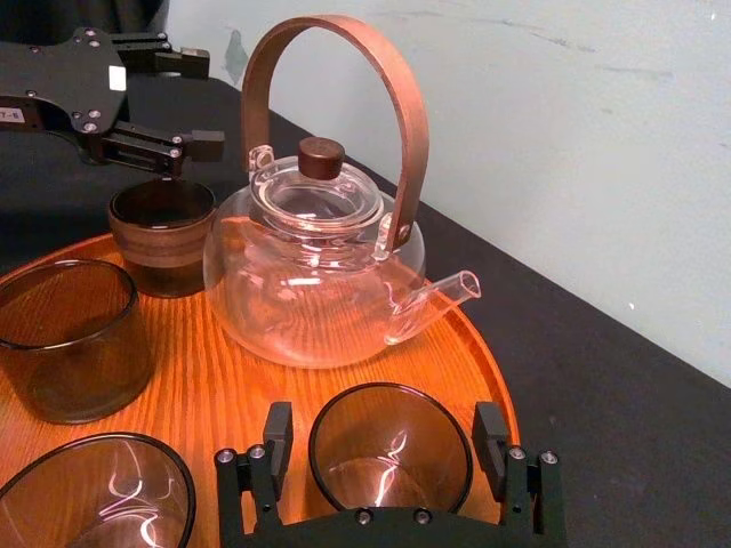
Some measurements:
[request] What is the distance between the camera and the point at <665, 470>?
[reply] Looks like 0.26 meters.
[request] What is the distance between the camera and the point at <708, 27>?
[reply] Looks like 0.28 meters.
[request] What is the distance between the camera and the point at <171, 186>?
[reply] Looks like 0.33 meters.
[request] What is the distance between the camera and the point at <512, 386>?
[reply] Looks like 0.30 meters.
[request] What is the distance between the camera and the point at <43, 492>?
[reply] Looks like 0.16 meters.
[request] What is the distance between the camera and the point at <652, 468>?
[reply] Looks like 0.26 meters.
